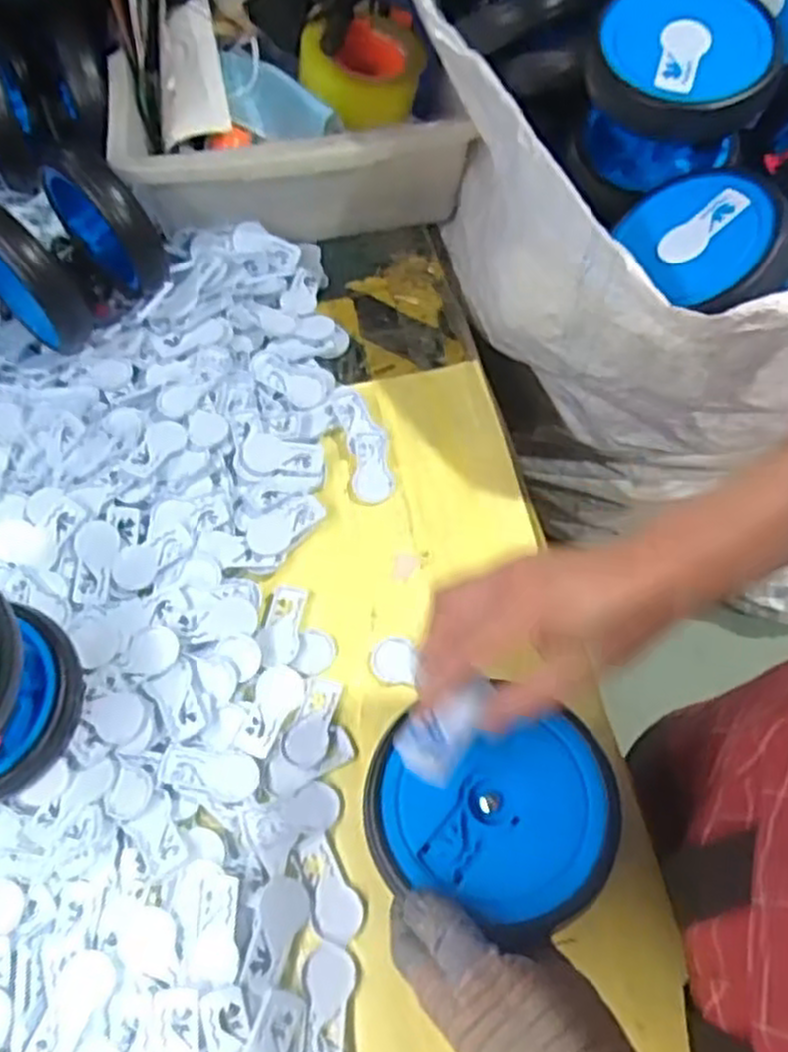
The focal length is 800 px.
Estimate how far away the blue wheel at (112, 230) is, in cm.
70.2
